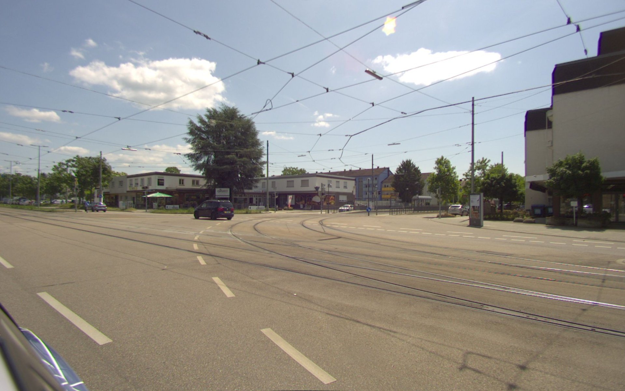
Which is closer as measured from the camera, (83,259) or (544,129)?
(83,259)

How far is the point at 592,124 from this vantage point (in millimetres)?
24655

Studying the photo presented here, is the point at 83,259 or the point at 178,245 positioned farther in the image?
the point at 178,245

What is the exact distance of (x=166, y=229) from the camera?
58.6 feet

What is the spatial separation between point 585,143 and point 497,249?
69.9ft

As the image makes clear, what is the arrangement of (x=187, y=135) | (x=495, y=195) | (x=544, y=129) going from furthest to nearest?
1. (x=187, y=135)
2. (x=544, y=129)
3. (x=495, y=195)

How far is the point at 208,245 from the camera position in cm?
1122

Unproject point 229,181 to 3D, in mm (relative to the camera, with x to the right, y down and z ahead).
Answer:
(-13582, -2271, 56890)

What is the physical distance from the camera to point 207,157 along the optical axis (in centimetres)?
5983

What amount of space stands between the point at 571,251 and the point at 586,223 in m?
12.6

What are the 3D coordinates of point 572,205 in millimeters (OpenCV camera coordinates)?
(20553, 818, 25229)

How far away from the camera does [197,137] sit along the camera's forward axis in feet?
196

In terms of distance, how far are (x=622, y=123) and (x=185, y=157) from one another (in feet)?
185

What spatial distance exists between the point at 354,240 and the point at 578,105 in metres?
24.1

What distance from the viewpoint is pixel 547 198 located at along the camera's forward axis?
123ft

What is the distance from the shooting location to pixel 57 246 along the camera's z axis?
34.9 feet

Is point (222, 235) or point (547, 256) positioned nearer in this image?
point (547, 256)

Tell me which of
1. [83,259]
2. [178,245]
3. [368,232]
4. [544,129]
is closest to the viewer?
[83,259]

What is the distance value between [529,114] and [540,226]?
23675mm

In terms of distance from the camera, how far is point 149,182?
63.9 meters

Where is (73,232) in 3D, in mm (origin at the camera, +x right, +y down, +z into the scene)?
(-11587, 1812, 16036)

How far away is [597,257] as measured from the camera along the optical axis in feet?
31.4

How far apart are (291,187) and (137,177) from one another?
32161mm
